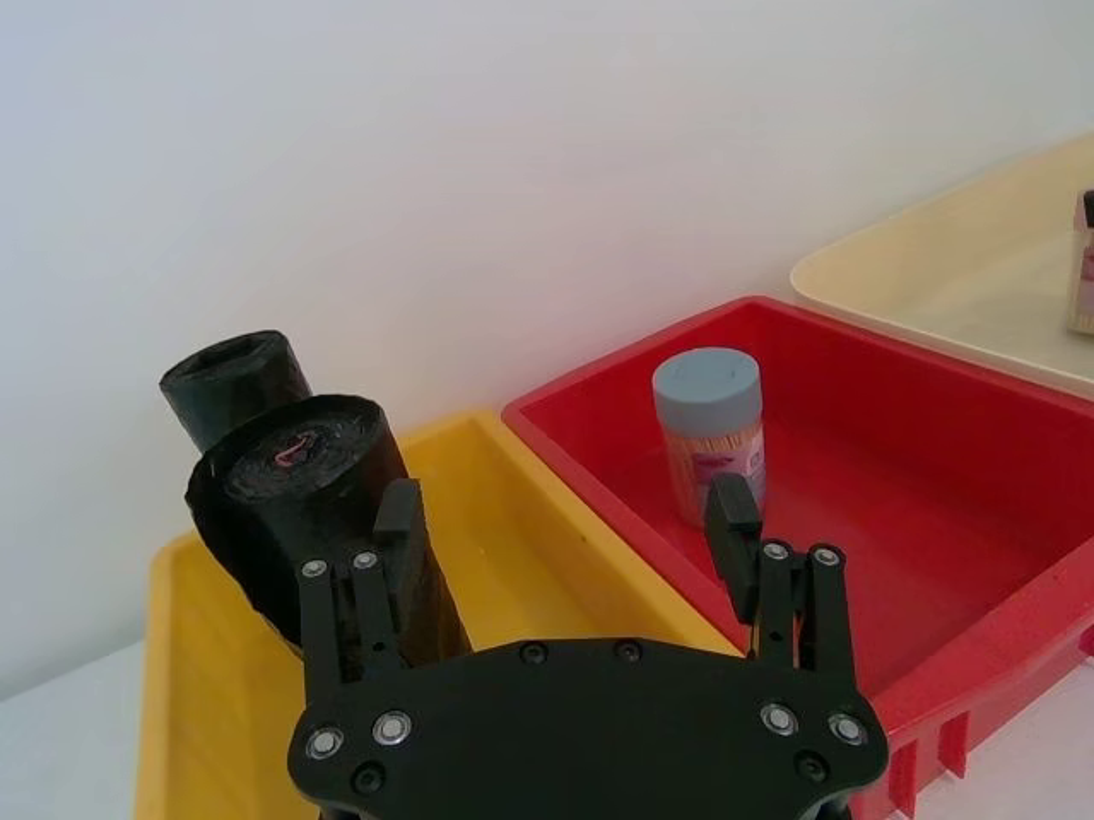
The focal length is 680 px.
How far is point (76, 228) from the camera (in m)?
0.30
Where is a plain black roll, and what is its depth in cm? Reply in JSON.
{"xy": [248, 374], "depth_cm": 24.0}
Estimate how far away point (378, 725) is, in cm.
10.7
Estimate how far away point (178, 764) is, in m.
0.22
